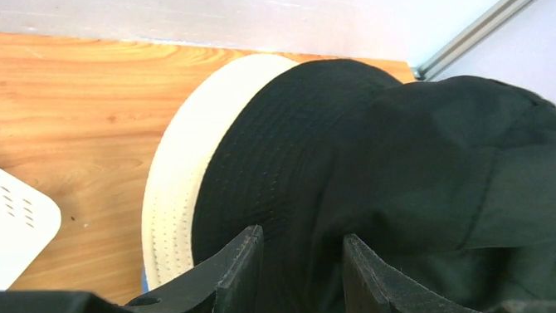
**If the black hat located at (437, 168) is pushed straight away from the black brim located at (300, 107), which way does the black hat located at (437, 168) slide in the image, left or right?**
Right.

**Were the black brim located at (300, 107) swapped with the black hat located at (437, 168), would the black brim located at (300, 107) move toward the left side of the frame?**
No.

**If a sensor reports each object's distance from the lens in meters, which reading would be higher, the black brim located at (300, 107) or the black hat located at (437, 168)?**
The black brim.

